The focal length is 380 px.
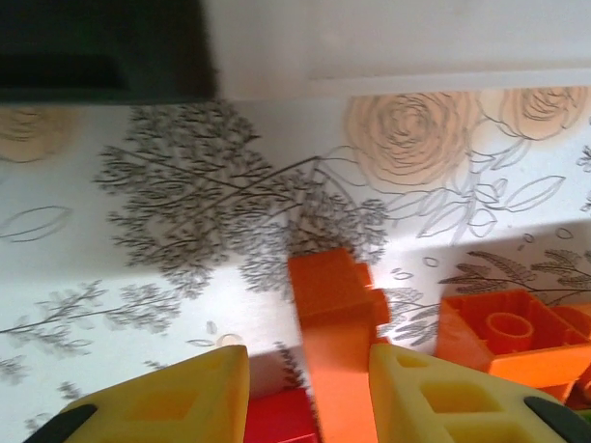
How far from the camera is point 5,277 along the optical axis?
0.110 meters

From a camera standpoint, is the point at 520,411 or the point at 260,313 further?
the point at 260,313

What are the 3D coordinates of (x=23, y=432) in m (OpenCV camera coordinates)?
(-0.093, 0.073, 0.130)

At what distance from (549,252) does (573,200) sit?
0.062 ft

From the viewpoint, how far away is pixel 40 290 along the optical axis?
11.3 centimetres

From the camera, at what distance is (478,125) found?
110 millimetres

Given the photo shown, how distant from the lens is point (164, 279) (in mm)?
116

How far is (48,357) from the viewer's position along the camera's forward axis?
0.121 metres

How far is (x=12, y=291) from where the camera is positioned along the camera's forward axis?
0.112 m

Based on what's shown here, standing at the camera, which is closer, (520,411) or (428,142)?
(520,411)

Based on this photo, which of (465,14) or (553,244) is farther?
(553,244)

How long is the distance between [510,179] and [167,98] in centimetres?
10.3

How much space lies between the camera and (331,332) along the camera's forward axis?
9.0 centimetres

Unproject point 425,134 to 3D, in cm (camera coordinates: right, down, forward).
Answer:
(3.8, -2.5, 10.9)

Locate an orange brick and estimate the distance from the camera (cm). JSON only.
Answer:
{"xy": [333, 290], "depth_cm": 9.6}

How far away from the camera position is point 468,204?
0.118 metres

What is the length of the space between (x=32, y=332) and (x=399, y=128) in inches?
5.03

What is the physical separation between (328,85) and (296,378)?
0.341 feet
